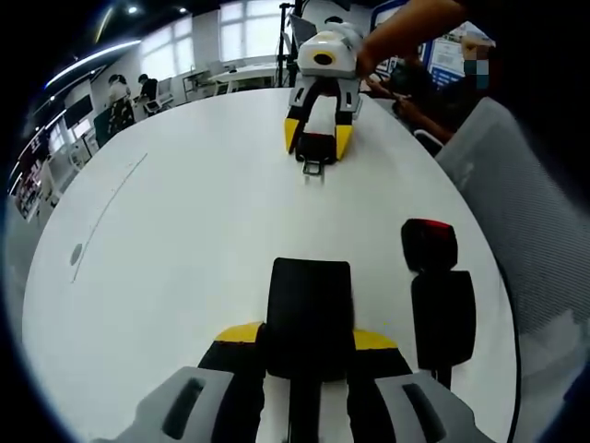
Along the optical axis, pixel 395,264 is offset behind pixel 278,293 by 5.3 centimeters.
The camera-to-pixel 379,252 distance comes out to 16.7 centimeters.
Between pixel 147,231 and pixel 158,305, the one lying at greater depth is pixel 147,231.
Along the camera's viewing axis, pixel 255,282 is 14.7 centimeters out.
